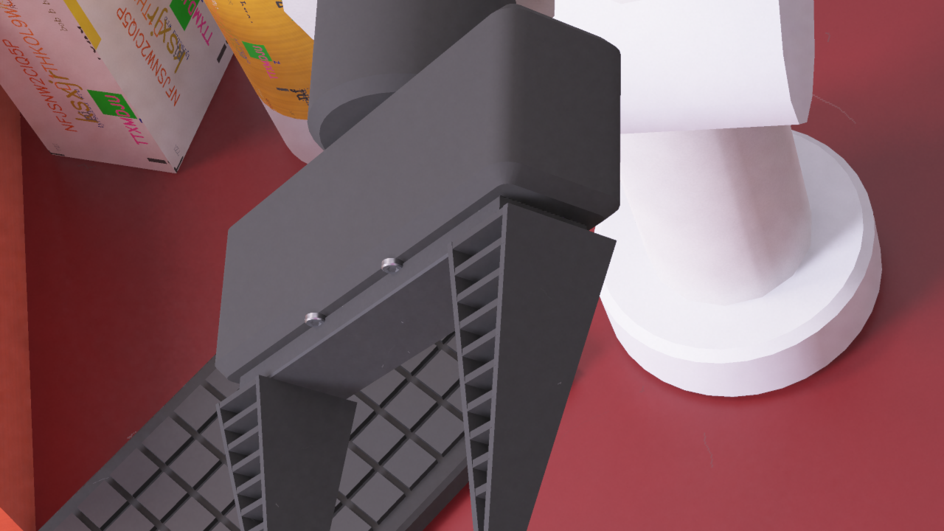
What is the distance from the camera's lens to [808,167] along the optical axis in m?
0.88

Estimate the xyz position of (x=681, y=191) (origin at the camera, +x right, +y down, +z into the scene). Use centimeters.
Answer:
(7.7, -2.7, 79.1)

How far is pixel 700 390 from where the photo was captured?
87.0cm

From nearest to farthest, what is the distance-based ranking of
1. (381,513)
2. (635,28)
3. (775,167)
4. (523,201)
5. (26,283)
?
(523,201), (635,28), (775,167), (381,513), (26,283)

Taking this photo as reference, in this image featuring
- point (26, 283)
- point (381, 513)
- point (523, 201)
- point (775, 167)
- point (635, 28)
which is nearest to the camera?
point (523, 201)

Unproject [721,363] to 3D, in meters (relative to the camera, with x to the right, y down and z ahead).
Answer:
(0.098, 0.039, 0.846)

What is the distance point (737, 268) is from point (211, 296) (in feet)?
0.85

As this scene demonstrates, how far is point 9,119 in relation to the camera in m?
1.04

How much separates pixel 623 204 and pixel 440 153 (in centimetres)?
44.8

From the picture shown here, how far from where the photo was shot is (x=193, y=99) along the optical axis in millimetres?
1018

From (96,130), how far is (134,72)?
0.157 feet

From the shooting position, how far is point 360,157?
0.48 m

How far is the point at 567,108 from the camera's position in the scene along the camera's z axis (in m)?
0.44

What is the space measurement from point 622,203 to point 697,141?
131 mm

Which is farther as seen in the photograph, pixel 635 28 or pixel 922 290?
pixel 922 290

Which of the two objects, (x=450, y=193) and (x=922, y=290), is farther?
(x=922, y=290)

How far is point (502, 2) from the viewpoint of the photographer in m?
0.51

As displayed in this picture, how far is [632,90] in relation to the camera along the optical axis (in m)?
0.73

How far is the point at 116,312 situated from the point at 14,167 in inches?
4.06

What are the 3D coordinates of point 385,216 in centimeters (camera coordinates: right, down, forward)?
(-1.9, -1.1, 46.6)

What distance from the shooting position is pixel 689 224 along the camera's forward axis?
809 mm

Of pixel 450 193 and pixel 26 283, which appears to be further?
pixel 26 283

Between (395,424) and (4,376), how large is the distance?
18.1 centimetres
